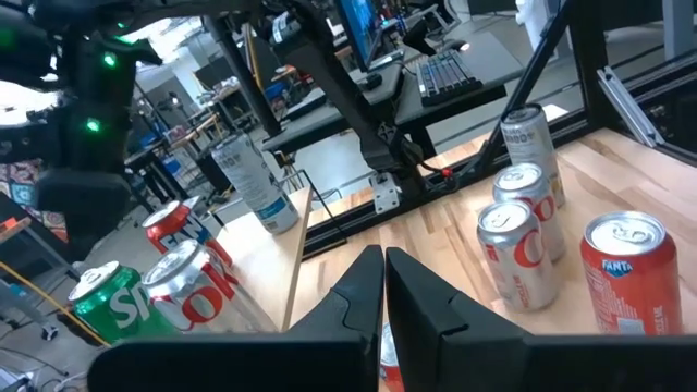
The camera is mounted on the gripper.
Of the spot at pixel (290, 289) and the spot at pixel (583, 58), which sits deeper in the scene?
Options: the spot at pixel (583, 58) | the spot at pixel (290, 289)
the spot at pixel (583, 58)
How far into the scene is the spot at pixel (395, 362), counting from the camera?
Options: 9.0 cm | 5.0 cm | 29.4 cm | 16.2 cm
29.4 cm
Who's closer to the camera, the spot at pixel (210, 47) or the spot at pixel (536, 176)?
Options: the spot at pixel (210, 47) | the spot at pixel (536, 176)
the spot at pixel (536, 176)
